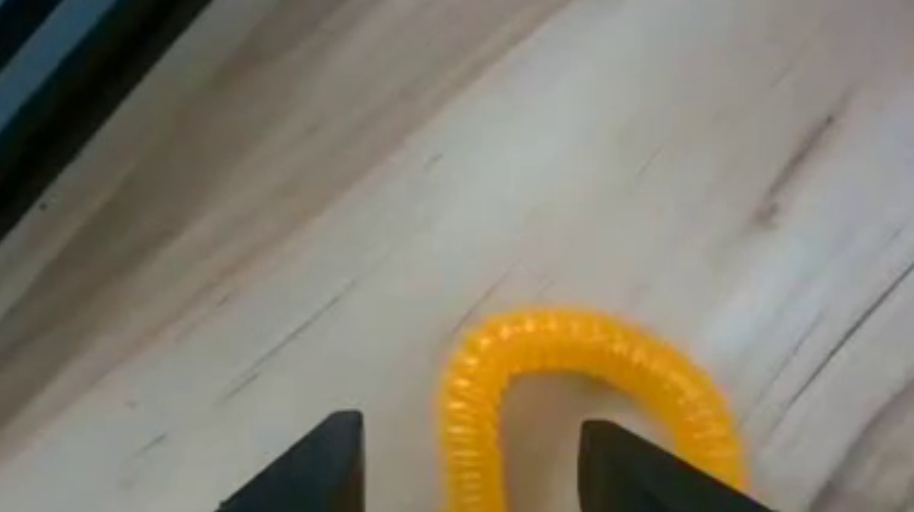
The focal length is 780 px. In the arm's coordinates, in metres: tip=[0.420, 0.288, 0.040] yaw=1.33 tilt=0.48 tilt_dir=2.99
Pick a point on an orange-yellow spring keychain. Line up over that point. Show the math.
Orange-yellow spring keychain: at (530, 342)
Where the gripper would land: (481, 449)
Gap right in the picture ≈ 0.008 m
Gap up in the picture ≈ 0.015 m
Picture right, in the arm's axes = (cos(yaw), sin(yaw)) = (cos(1.33), sin(1.33)) = (0.238, 0.971)
Picture up, in the arm's axes = (-sin(yaw), cos(yaw)) = (-0.971, 0.238)
Move = gap right × picture right + gap up × picture up = 0.008 × (0.238, 0.971) + 0.015 × (-0.971, 0.238) = (-0.013, 0.011) m
Target = tip + move = (0.420, 0.288) + (-0.013, 0.011) = (0.407, 0.299) m
Length of the move = √((-0.013)² + 0.011²) = 0.017 m
Lined up to begin with (within 0.02 m)? 0.017 < 0.02, so yes
